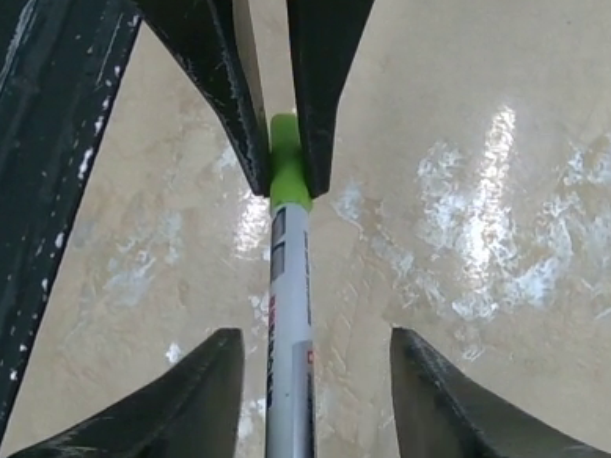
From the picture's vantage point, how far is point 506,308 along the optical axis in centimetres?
29.8

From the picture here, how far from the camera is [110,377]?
301 millimetres

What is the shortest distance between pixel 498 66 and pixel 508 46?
0.014 m

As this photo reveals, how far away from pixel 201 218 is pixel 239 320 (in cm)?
5.8

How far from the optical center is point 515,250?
0.307 metres

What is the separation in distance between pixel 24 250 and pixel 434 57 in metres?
0.242

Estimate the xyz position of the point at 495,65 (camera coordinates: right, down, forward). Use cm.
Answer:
(10.4, -8.9, 34.0)

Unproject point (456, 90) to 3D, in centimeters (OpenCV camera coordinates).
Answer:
(8.2, -7.5, 33.7)

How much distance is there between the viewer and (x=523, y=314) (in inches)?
11.66

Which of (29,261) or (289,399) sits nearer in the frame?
(289,399)

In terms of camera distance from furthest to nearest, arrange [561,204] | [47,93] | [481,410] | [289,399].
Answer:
1. [47,93]
2. [561,204]
3. [289,399]
4. [481,410]

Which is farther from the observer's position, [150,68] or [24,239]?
[150,68]

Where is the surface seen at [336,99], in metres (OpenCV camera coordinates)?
(0.008, -0.031, 0.150)

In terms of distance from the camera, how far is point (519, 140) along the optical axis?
1.067 ft

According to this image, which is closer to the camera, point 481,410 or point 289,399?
point 481,410

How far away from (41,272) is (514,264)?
0.240 m

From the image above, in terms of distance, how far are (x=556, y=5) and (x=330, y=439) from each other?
0.267m

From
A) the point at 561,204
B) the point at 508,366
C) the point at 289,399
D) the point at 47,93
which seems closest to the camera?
the point at 289,399

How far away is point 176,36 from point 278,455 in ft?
0.284

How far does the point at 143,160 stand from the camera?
33.7 centimetres

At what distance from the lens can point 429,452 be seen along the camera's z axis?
0.091 metres

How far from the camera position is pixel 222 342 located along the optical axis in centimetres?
13.0

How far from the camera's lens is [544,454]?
79mm
